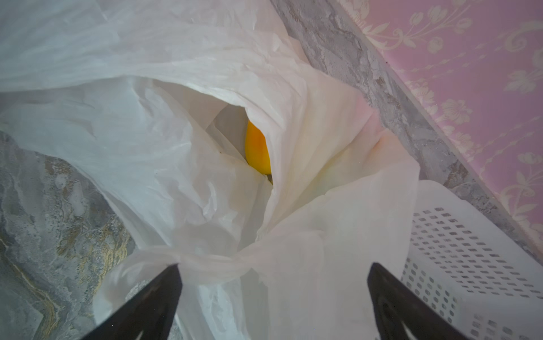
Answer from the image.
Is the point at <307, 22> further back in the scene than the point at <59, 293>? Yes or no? yes
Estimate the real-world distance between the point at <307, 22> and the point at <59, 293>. 51.8cm
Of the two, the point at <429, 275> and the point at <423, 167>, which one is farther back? the point at <423, 167>
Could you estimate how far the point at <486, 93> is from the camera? 31.3cm
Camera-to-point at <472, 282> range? 26.9cm
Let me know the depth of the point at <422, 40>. 34.2cm
